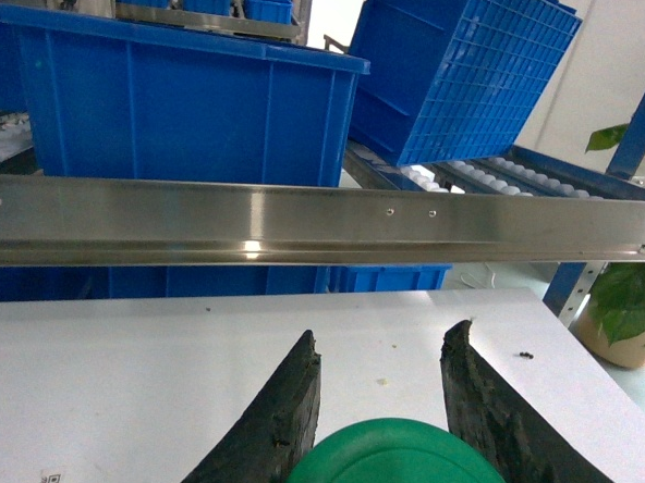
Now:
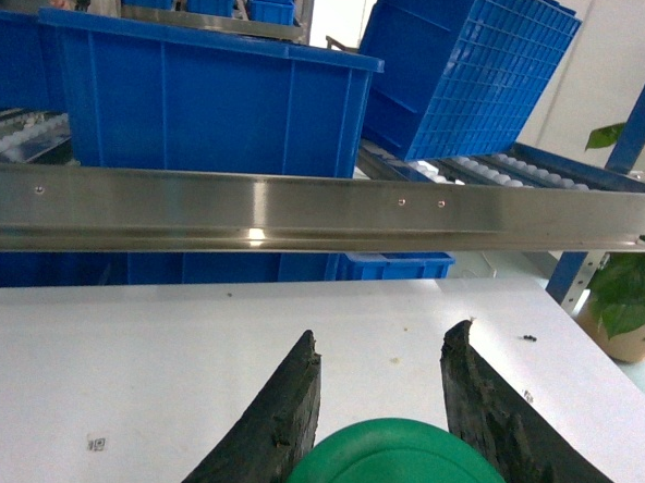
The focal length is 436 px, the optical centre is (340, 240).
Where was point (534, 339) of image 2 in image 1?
[530, 357]
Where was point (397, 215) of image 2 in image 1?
[390, 226]
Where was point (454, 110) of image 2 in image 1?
[449, 112]
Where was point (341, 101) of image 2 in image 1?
[325, 105]
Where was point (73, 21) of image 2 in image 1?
[29, 18]
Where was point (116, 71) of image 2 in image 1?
[78, 73]
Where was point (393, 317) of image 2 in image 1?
[382, 332]
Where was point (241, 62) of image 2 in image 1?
[215, 63]
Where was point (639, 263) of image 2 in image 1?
[640, 269]
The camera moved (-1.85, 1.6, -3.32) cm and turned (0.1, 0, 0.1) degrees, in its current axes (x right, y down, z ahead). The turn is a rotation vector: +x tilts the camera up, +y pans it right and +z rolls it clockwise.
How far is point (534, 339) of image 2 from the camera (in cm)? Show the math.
In image 1: (530, 357)
Lens distortion: small
With the camera's turn undone = (530, 357) rotated by (-0.1, 0, -0.1) degrees = (530, 357)
Parallax in y = 357 − 339 = 18 px
Pixels from centre = 357 − 240 = 117 px
Depth = (focal length × move down − pixels from centre × move ahead) / parallax = (436 × 1.6 − 117 × (-3.32)) / 18 = (697.6 − (-388.44)) / 18 = 1086.04 / 18 = 60.3 cm
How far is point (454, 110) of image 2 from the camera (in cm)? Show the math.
In image 1: (449, 112)
Lens distortion: small
With the camera's turn undone = (449, 112) rotated by (-0.1, 0, -0.1) degrees = (449, 113)
Parallax in x = 449 − 454 = -5 px, too small to triangulate
Depth ≈ 80.3 cm
